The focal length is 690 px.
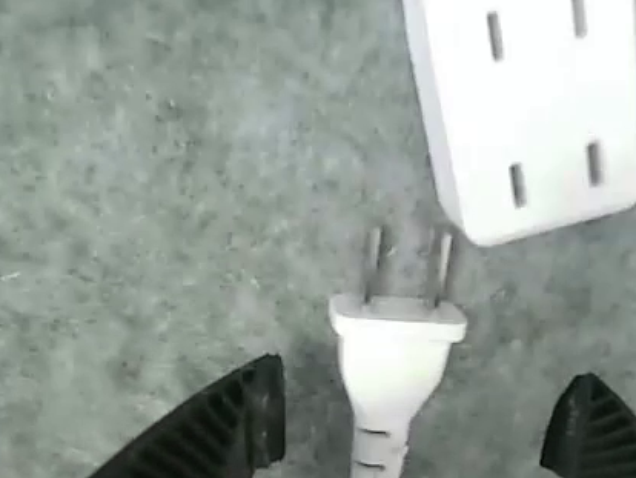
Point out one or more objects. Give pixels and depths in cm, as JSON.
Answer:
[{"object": "white two-prong plug", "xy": [395, 355], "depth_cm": 12.7}, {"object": "white outlet block", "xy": [524, 71], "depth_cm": 10.0}]

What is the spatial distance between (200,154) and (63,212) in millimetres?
26

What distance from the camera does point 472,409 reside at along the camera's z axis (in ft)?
0.469

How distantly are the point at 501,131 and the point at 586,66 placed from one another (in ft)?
0.048

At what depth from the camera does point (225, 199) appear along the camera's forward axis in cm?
12.4

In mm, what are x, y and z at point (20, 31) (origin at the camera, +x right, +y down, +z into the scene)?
(-47, -32, 113)

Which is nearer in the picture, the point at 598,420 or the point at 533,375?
the point at 598,420

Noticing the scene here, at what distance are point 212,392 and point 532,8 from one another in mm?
75

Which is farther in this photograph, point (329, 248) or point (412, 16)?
point (329, 248)

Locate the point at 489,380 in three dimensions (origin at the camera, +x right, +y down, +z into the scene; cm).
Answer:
(3.5, 2.9, 14.1)

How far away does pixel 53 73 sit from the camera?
0.115 meters

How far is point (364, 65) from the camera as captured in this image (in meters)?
0.118

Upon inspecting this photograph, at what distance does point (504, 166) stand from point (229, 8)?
50 mm

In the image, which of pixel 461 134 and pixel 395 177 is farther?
pixel 395 177

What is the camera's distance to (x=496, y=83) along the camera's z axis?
100mm

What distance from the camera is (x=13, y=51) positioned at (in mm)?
114

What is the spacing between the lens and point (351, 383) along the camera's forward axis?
130 millimetres

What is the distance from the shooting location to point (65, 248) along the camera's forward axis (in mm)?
125
